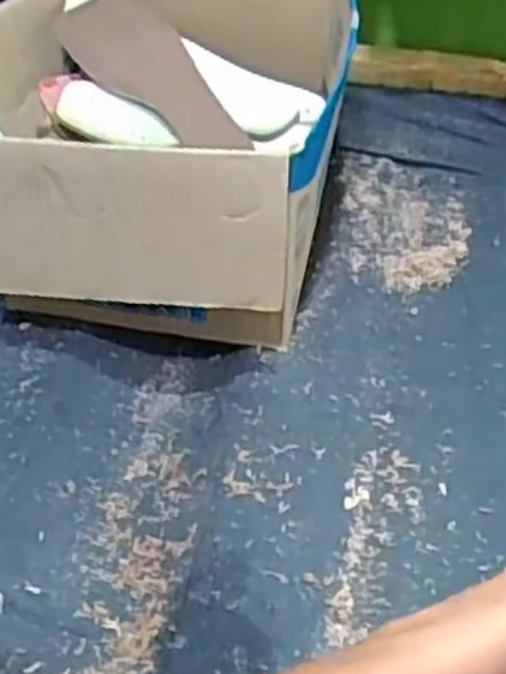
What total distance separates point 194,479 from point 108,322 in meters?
0.172

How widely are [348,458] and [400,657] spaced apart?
0.873 feet

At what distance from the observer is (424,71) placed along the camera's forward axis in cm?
110.8

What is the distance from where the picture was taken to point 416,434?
2.216 ft

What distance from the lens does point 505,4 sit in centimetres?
130.8

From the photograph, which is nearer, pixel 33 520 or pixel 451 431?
pixel 33 520

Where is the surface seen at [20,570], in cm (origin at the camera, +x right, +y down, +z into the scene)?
(-15.1, 15.1, 57.9)

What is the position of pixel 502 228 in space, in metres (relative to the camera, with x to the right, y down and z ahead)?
(0.232, -0.100, 0.866)

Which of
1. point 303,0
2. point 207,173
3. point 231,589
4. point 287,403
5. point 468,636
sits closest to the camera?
point 468,636

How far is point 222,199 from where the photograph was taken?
63.7 cm

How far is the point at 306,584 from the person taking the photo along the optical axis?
1.861 feet

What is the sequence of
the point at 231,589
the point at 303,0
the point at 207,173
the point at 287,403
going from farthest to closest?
the point at 303,0
the point at 287,403
the point at 207,173
the point at 231,589

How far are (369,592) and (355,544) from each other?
3.7cm

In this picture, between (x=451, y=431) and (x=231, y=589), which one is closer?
(x=231, y=589)

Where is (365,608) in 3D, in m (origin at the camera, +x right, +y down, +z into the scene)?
(0.070, 0.170, 0.561)

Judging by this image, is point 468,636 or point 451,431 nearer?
point 468,636

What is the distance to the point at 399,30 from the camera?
1.371 metres

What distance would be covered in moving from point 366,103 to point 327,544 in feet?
1.965

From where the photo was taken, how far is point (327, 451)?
0.656 m

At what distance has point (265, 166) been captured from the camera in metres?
0.628

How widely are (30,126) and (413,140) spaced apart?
40.1 centimetres

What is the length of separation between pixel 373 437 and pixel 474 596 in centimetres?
26.6

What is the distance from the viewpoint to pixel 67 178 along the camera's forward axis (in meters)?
0.633
